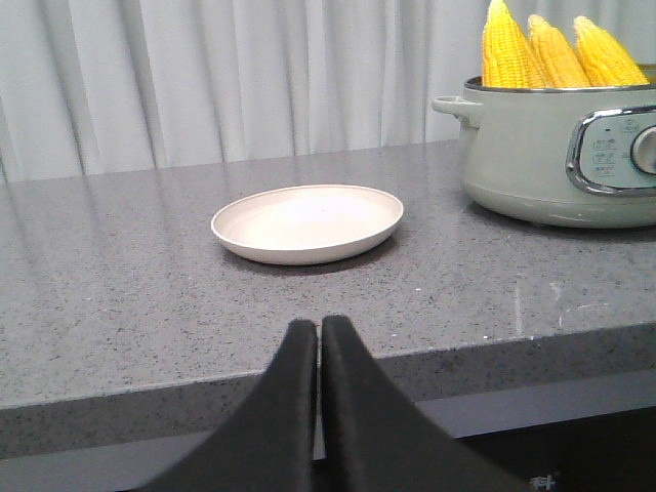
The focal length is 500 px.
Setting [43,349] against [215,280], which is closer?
[43,349]

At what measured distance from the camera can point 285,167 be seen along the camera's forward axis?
0.84 meters

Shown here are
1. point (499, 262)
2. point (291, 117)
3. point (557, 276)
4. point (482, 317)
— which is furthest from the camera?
point (291, 117)

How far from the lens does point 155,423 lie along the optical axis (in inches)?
12.87

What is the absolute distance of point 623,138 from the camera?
418mm

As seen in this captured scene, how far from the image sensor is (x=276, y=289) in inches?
16.80

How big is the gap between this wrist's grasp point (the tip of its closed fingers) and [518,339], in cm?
25.6

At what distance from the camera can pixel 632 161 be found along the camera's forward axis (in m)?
0.42

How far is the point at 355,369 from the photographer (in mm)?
92

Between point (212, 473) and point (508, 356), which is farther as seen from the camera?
point (508, 356)

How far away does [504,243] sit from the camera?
477mm

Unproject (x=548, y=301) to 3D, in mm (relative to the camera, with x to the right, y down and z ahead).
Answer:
(170, 55, 374)

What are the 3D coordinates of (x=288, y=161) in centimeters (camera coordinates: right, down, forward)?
(-4.8, -11.5, 89.4)

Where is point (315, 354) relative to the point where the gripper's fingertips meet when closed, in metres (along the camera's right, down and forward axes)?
(0.000, -0.005, -0.021)

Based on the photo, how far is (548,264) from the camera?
1.406 feet

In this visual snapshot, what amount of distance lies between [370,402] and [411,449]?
14 millimetres

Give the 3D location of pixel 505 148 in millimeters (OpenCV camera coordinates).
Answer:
(178, -74, 479)

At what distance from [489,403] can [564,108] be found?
0.826 feet

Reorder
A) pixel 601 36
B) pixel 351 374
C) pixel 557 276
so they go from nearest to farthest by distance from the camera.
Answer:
pixel 351 374, pixel 557 276, pixel 601 36

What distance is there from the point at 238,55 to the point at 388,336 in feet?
2.11

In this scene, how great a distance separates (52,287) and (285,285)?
0.22 meters

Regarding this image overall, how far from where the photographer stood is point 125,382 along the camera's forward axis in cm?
32.4

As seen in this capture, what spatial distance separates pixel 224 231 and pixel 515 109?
0.30 meters

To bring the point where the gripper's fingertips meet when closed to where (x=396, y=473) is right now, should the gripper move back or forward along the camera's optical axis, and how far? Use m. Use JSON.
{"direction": "back", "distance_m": 0.059}

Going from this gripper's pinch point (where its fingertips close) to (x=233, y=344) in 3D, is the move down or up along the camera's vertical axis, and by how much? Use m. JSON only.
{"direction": "down", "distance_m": 0.052}

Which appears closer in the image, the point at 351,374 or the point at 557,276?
the point at 351,374

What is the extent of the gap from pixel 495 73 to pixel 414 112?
0.40m
